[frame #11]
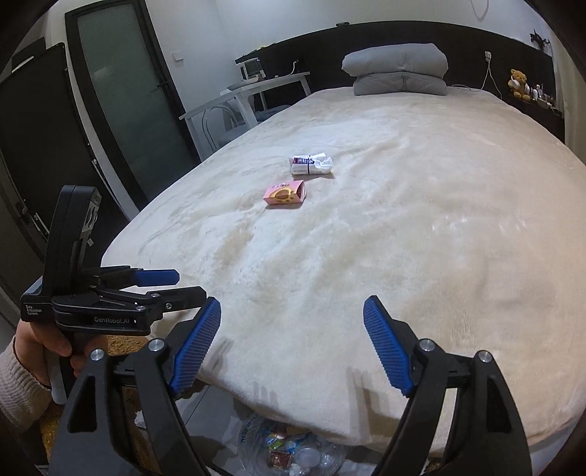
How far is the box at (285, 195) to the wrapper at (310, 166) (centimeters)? 8.8 cm
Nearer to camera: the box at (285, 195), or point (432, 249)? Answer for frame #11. point (432, 249)
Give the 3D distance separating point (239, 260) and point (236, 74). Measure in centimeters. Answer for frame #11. 223.7 cm
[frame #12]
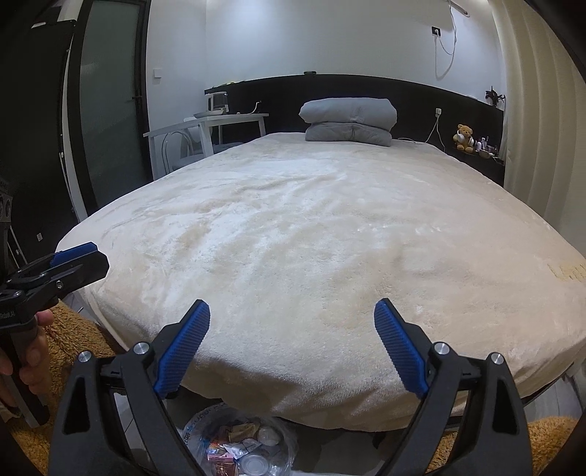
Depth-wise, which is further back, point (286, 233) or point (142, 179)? point (142, 179)
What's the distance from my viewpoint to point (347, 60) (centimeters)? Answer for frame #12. 145.2 cm
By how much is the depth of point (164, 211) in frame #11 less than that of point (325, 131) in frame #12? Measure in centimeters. 94.3 cm
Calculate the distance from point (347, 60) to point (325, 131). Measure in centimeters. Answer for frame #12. 87.1 cm
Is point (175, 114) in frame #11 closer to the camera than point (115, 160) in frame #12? no
